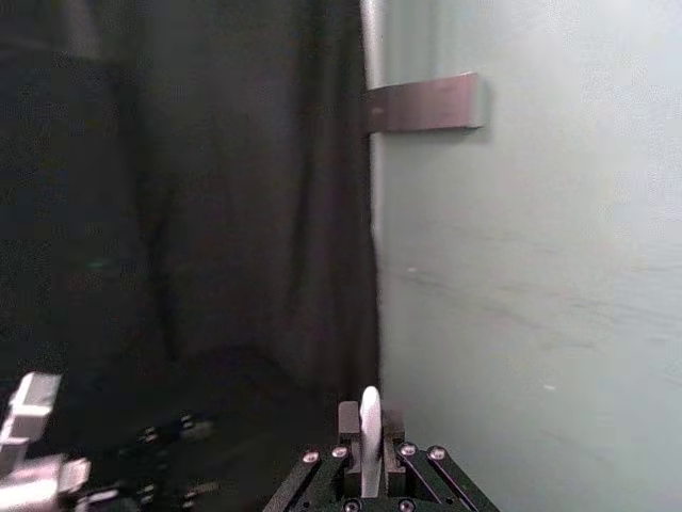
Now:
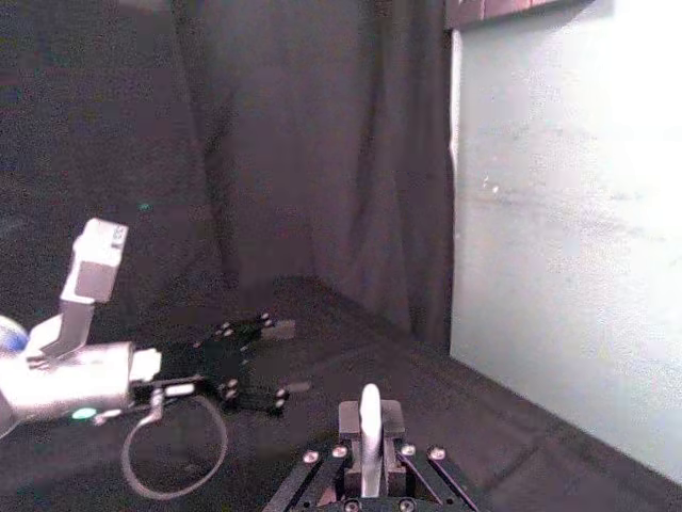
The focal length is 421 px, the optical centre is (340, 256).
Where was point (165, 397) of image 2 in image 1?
[90, 503]
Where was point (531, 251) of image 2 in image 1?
[442, 325]
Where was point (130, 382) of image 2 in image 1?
[58, 493]
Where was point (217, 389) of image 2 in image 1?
[135, 495]
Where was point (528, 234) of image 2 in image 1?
[439, 310]
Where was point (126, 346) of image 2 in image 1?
[56, 460]
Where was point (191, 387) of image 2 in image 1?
[113, 492]
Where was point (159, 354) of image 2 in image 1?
[88, 463]
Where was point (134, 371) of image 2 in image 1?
[63, 481]
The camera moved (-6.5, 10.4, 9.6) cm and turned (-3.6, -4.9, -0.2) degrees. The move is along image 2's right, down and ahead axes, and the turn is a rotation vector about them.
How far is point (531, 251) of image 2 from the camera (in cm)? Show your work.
In image 1: (442, 325)
Lens distortion: small
Corrected for the turn = (442, 325) rotated by (3.6, 4.9, 0.2) degrees = (480, 300)
Disparity in x = 480 - 531 = -51 px
Pixels from centre = 480 - 340 = 140 px
Depth = (focal length * move right - pixels from centre * move ahead) / disparity = (421 * (-6.5) - 140 * 9.6) / (-51) = (-2736.5 - 1344) / (-51) = -4080.5 / (-51) = 80.0 cm
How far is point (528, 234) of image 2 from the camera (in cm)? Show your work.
In image 1: (439, 310)
Lens distortion: small
Corrected for the turn = (439, 310) rotated by (3.6, 4.9, 0.2) degrees = (477, 285)
Disparity in x = 477 - 528 = -51 px
Pixels from centre = 477 - 340 = 137 px
Depth = (focal length * move right - pixels from centre * move ahead) / disparity = (421 * (-6.5) - 137 * 9.6) / (-51) = (-2736.5 - 1315.2) / (-51) = -4051.7 / (-51) = 79.4 cm
